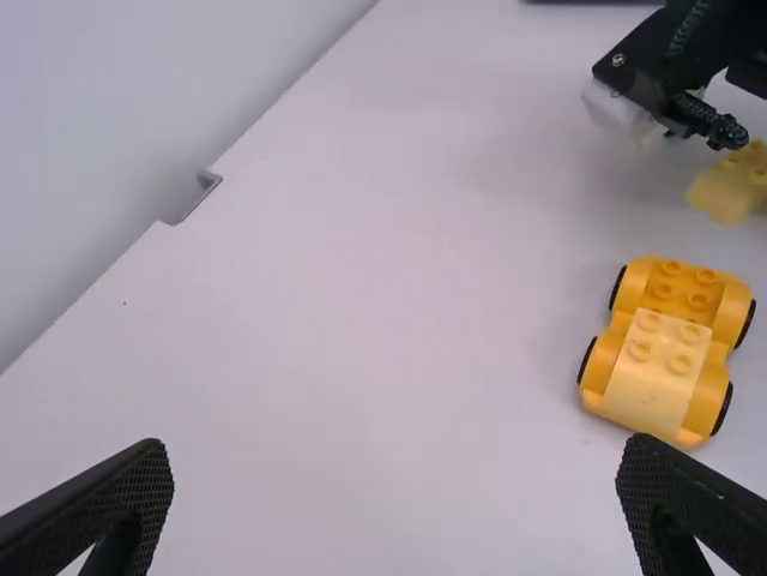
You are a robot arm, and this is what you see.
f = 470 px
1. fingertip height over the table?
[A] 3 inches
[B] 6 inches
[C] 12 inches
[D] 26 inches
B
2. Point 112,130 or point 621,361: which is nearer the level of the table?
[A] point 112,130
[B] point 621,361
B
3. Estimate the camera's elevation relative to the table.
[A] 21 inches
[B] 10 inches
B
